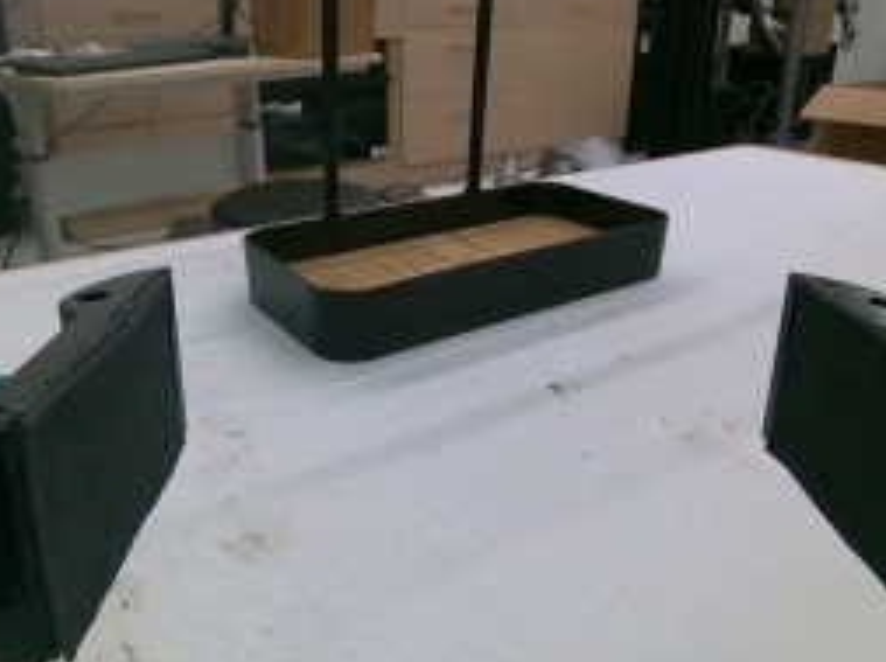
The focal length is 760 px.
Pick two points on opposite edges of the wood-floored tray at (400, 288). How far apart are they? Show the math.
Real span ≈ 20.0 cm
Edge pixels: (252, 304), (663, 235)
Span in pixels = √((663 − 252)² + (304 − 235)²) = 417 px
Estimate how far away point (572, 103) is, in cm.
278.9
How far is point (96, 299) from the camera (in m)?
0.080
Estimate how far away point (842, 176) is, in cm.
59.0
